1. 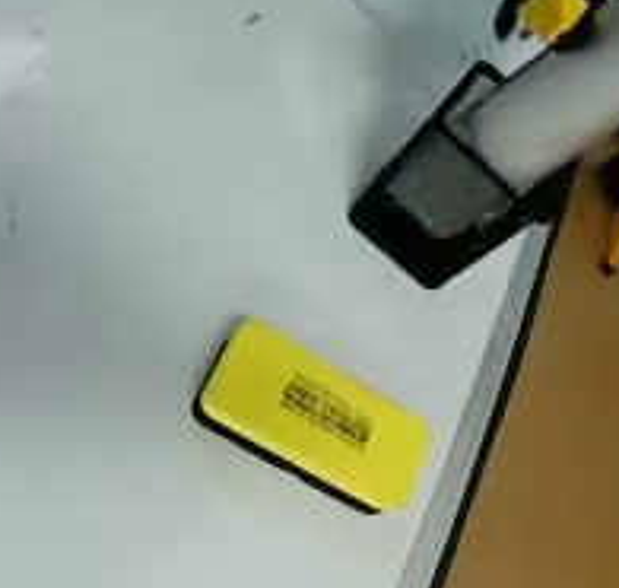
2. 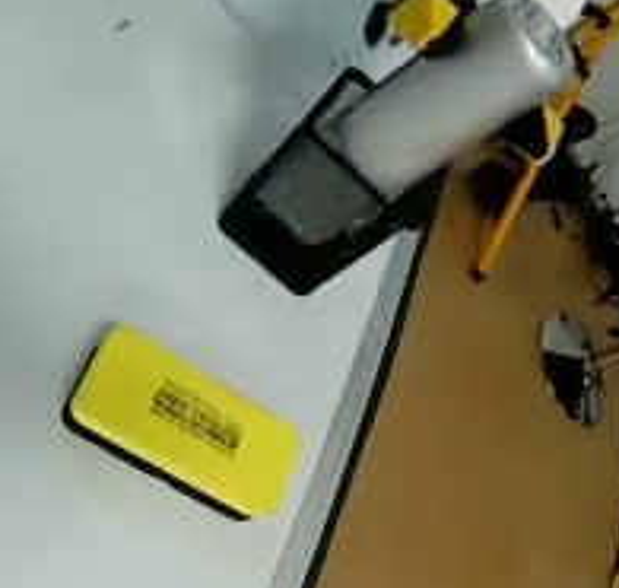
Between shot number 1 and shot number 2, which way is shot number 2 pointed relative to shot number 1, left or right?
Right
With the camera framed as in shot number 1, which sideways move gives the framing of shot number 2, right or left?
Right
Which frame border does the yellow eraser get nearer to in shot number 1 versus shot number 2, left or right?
Right
